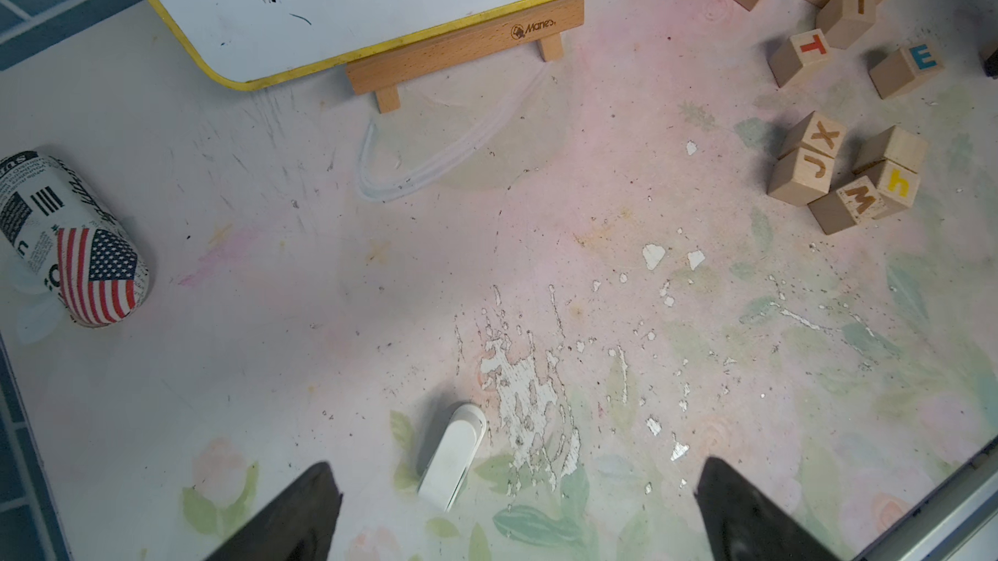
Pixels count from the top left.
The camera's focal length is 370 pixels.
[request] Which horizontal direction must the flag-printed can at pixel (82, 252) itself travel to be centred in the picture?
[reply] right
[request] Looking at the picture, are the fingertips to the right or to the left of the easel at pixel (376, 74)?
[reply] right
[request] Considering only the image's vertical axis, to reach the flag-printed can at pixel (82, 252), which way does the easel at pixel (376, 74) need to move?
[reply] down
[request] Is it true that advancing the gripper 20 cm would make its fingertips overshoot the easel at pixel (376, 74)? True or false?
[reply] False.
